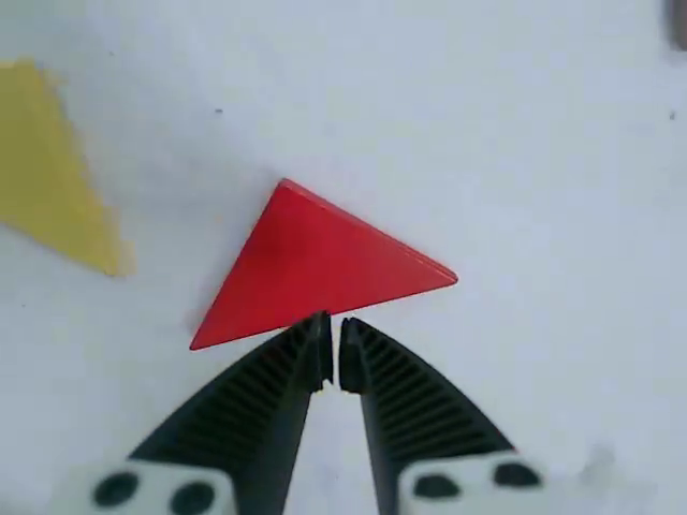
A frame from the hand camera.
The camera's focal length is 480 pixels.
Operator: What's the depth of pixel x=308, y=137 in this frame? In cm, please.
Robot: 14.9 cm.
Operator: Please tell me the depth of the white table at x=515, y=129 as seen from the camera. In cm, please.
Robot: 15.1 cm.
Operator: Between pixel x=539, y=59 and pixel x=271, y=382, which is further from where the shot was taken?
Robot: Pixel x=539, y=59.
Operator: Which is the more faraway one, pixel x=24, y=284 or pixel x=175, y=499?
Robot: Pixel x=24, y=284.
